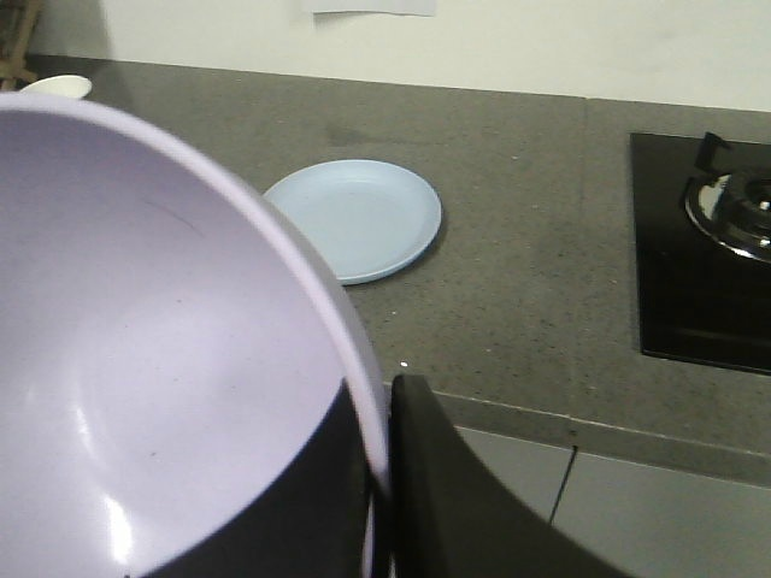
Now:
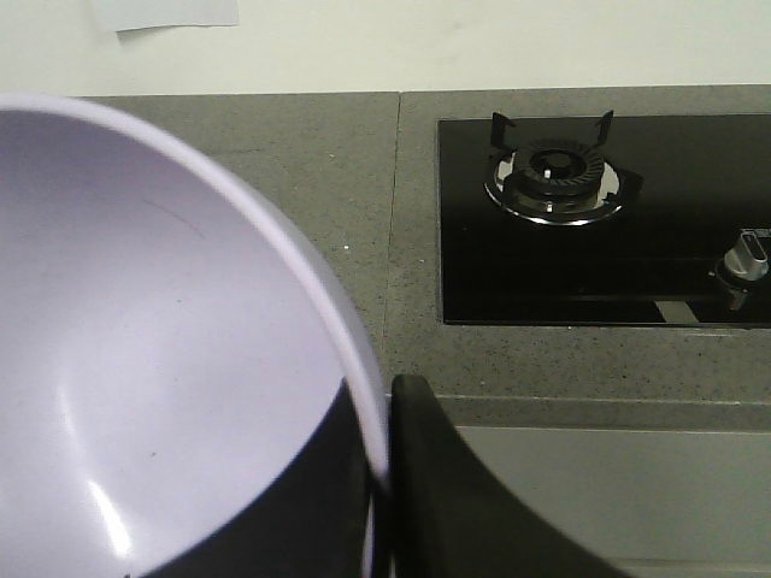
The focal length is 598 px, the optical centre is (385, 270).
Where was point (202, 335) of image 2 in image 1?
moved
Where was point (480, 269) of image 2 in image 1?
[682, 300]
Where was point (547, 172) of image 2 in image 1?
[765, 204]
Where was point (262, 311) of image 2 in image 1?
moved
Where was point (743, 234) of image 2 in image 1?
out of view
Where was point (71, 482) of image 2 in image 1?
moved
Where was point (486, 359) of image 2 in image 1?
[689, 400]
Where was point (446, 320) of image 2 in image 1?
[644, 350]
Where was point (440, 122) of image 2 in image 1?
[632, 134]
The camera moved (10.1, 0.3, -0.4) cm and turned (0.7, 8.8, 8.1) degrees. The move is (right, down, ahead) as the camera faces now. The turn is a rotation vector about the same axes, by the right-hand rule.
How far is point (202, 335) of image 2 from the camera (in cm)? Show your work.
Same point in image 1: it moved, so can't triangulate
Estimated depth ≈ 15.3 cm
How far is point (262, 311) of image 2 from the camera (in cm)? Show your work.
Same point in image 1: it moved, so can't triangulate
Estimated depth ≈ 14.4 cm
